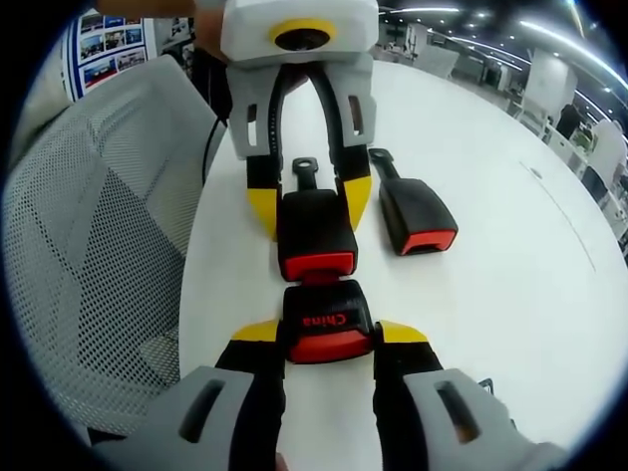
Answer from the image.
Tell me the distance from the viewpoint to the point at (308, 168). 21.7 cm
Tell me the distance from the viewpoint to the point at (324, 55). 8.9 cm
Tell me the distance from the viewpoint to the point at (449, 189). 21.2 cm
Tell me the distance from the viewpoint to the point at (311, 338). 10.2 cm
Tell me the distance from the viewpoint to the point at (261, 94). 10.4 cm
Tell me the distance from the viewpoint to the point at (317, 180). 21.8 cm
Camera distance of the point at (210, 347)? 12.4 cm
How far would I have to move to get from the point at (210, 347) to the point at (449, 189) in a straight line? 28.5 cm
